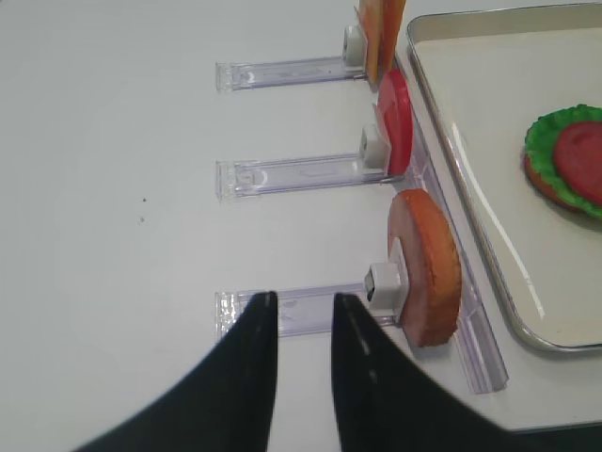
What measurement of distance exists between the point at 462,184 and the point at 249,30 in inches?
10.75

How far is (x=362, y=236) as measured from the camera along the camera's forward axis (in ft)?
1.197

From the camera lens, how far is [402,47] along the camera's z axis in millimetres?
462

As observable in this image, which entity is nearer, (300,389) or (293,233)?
(300,389)

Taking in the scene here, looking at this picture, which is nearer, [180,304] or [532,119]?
[180,304]

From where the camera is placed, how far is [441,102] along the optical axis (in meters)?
0.423

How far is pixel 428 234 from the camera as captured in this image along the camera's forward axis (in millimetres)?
251

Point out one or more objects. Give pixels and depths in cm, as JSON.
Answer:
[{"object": "table", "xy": [113, 187], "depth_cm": 38.8}]

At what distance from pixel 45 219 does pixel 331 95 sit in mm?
270

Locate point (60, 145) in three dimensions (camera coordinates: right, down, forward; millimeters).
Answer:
(-212, -52, 408)

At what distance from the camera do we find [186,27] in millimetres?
488

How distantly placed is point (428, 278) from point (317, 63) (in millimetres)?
282

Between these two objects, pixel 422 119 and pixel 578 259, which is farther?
pixel 422 119

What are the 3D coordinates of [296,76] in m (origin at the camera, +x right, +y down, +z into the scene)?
(-0.005, -0.125, 0.452)

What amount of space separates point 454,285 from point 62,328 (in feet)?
0.880

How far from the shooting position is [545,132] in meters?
0.380

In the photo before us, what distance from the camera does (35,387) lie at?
0.312m

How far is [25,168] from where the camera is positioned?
15.62 inches
